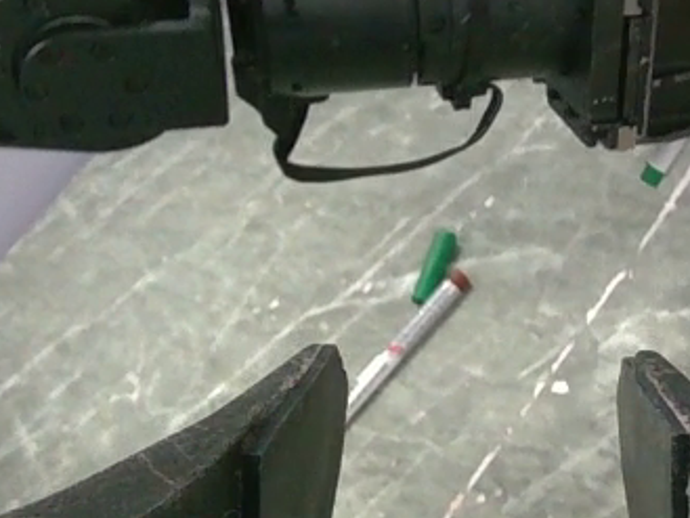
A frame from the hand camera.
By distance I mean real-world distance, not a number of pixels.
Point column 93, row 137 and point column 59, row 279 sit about 45 cm from each other.
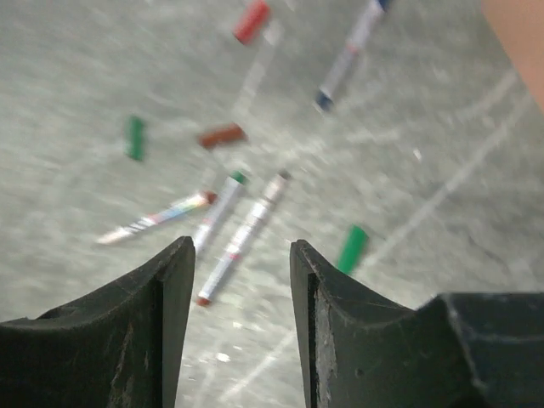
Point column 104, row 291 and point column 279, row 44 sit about 31 cm from each other.
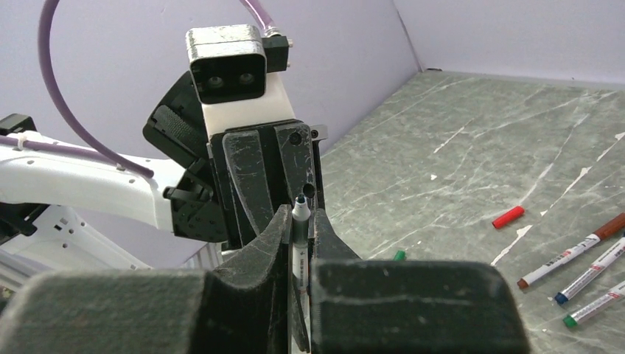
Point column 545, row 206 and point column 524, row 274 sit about 10 cm from each other.
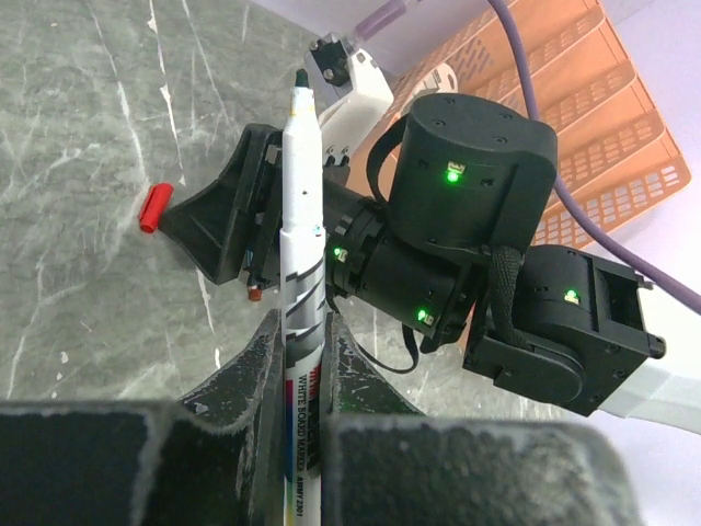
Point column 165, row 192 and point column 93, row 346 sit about 13 cm from each other.
